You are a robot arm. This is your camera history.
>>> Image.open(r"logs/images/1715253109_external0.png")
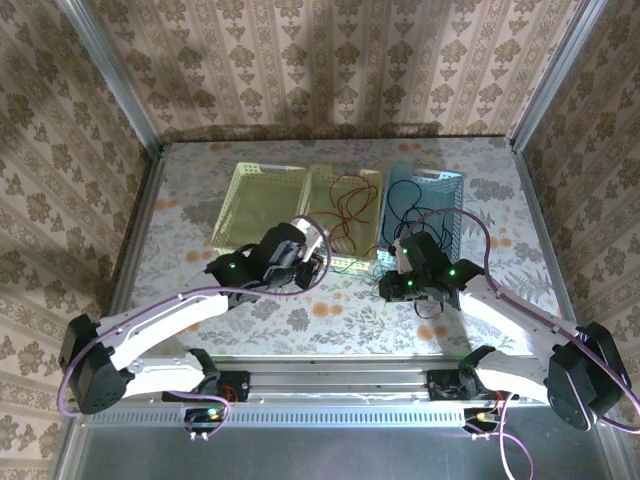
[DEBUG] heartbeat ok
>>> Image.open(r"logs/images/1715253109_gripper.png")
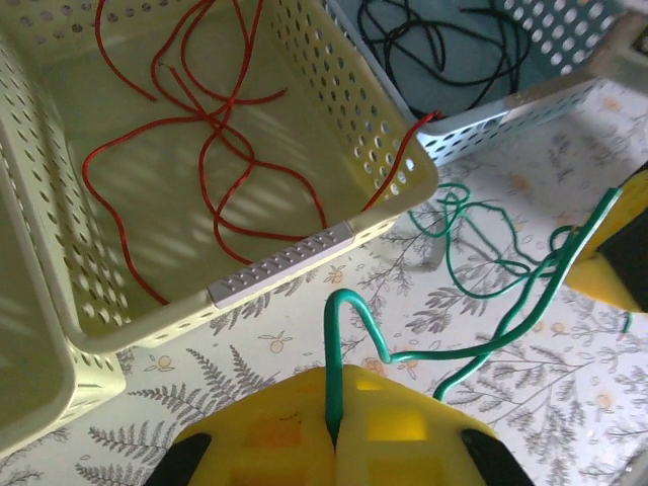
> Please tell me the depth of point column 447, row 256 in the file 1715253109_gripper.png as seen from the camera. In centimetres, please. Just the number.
30
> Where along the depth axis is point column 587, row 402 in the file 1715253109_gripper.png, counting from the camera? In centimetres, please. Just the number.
27
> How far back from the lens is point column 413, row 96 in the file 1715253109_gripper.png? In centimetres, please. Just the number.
35
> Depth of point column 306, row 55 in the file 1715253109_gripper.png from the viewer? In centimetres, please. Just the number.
31
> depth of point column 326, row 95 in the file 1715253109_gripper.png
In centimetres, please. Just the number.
31
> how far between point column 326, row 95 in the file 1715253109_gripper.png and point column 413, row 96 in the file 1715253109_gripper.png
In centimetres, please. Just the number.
9
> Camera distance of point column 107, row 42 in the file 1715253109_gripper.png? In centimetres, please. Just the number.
34
